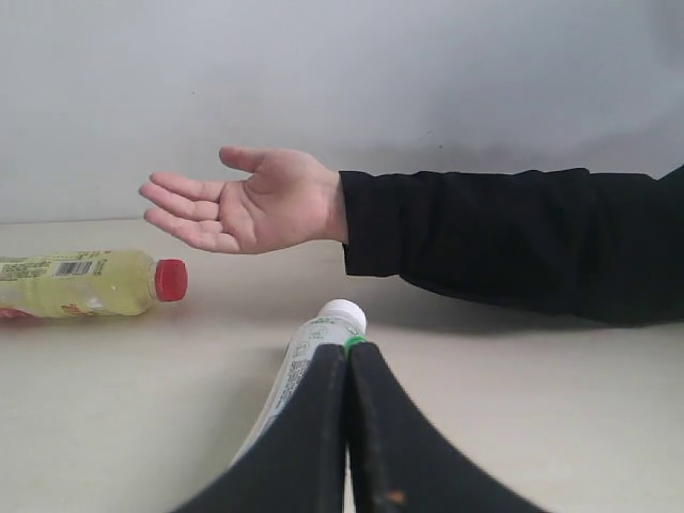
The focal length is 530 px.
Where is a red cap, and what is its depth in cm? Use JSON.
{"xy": [172, 273], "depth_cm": 49.6}
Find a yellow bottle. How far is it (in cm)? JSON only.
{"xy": [58, 285], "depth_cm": 47.9}
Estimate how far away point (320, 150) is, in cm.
67.0
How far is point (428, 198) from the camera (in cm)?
39.8
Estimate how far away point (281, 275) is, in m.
0.569
